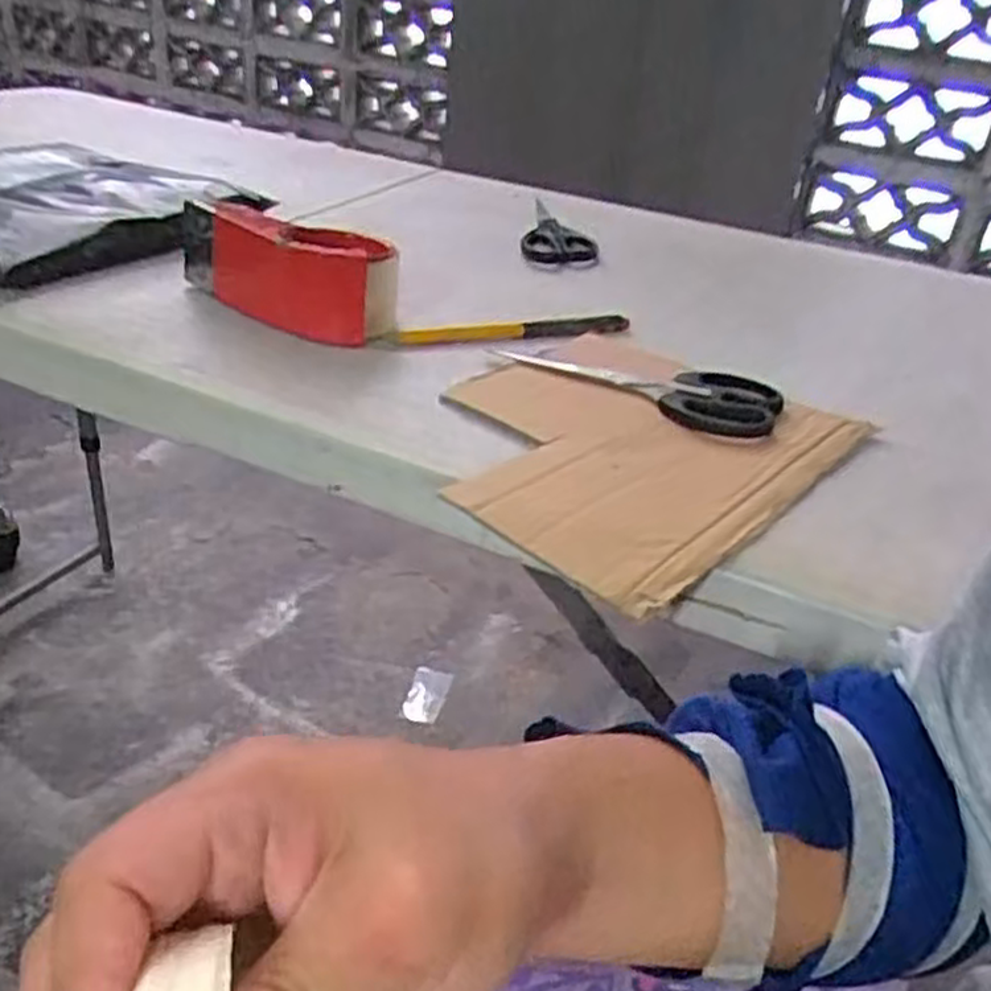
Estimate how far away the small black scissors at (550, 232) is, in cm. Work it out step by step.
Opposite edges: (535, 213), (598, 260)
Physical size across the line of sight ~ 7.3 cm
Size in the image = sqrt((598 - 535)**2 + (260 - 213)**2) = 79 px
Focal length ~ 920 px
Depth = focal length * physical size / size in the image = 920 * 7.3 / 79 = 85.0 cm
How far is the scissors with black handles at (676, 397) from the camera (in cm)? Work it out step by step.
Opposite edges: (495, 352), (778, 416)
Physical size across the line of sight ~ 17.7 cm
Size in the image = sqrt((778 - 495)**2 + (416 - 352)**2) = 290 px
Depth = focal length * physical size / size in the image = 920 * 17.7 / 290 = 56.2 cm
